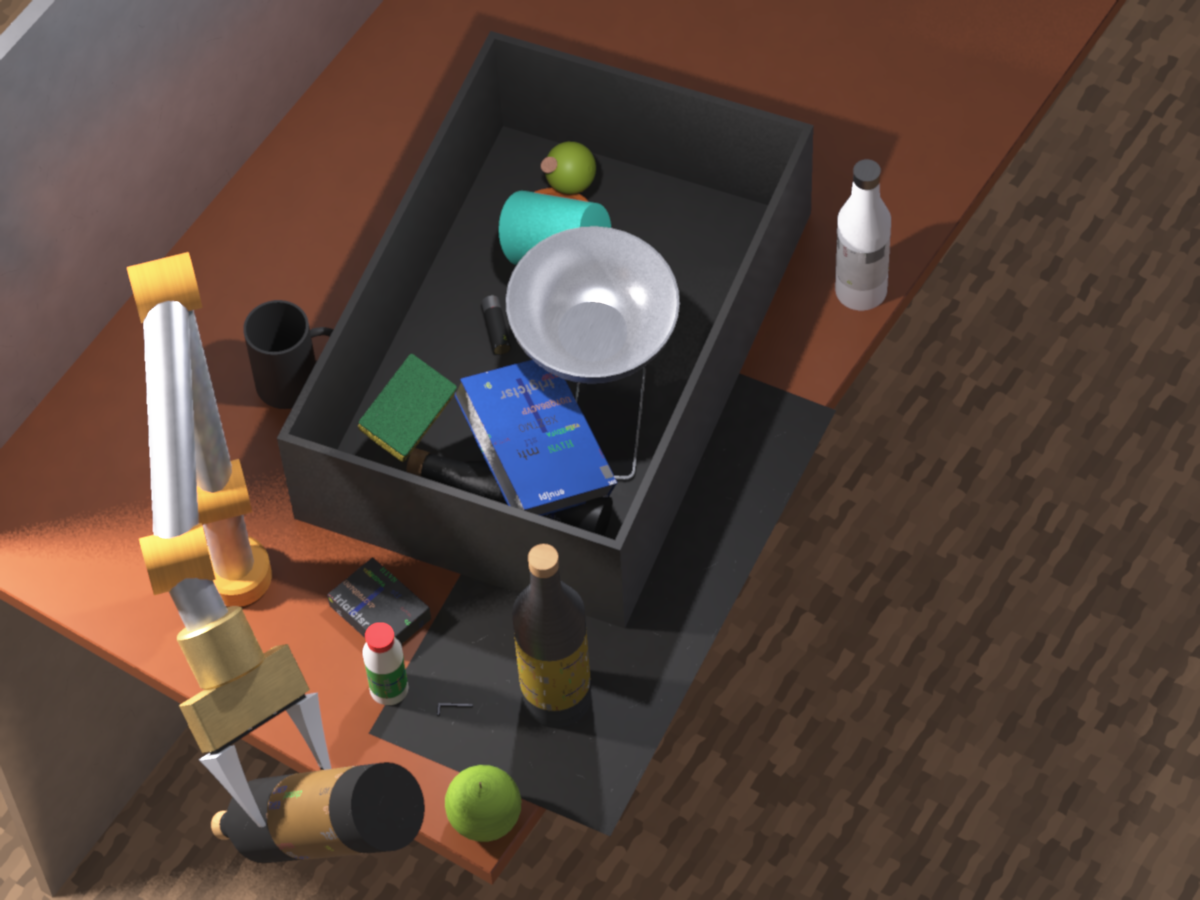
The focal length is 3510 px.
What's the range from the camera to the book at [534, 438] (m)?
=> Somewhere near 3.85 metres.
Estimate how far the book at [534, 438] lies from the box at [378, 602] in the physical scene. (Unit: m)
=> Somewhere around 0.25 metres.
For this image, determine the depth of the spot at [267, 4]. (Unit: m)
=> The camera is 4.08 metres from the spot at [267, 4].
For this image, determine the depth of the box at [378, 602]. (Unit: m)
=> The camera is 3.85 metres from the box at [378, 602].
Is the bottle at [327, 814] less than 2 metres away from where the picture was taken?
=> No.
